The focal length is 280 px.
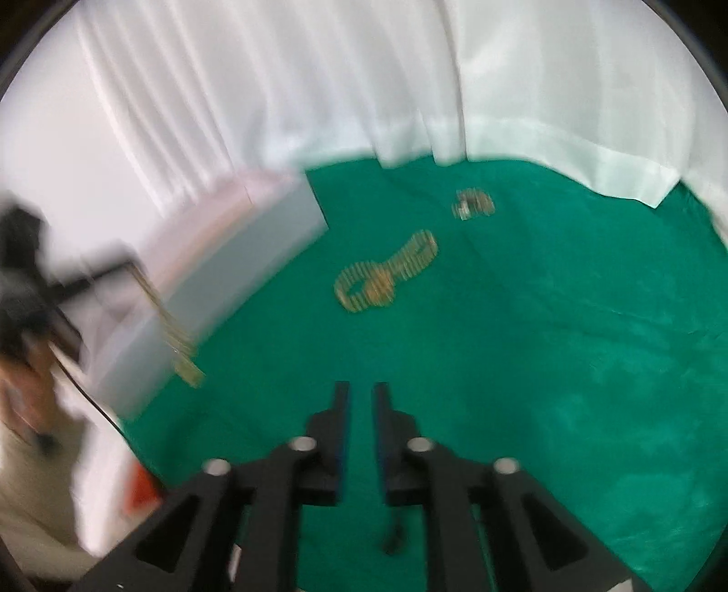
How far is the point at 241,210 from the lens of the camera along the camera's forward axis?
616 millimetres

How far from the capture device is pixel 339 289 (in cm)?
35.6

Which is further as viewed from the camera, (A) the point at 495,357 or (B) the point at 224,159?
(B) the point at 224,159

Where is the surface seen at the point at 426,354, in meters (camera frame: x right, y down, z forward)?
(0.065, 0.039, 0.267)

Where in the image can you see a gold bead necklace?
(386, 278)

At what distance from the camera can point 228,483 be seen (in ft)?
0.208

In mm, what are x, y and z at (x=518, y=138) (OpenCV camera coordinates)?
(299, -330, 389)

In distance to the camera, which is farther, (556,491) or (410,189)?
(410,189)

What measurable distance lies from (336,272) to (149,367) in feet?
1.083

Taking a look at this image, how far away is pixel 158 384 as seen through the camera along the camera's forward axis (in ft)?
1.167

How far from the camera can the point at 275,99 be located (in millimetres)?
525

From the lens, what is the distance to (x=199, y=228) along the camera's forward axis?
1.847ft

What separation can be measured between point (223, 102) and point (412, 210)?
58.4 centimetres

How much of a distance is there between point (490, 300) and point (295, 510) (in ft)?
0.913

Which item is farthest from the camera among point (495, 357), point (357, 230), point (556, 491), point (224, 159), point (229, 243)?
point (224, 159)

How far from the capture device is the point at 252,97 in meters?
0.526

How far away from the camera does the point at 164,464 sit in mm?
266

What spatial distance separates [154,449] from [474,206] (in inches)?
23.42
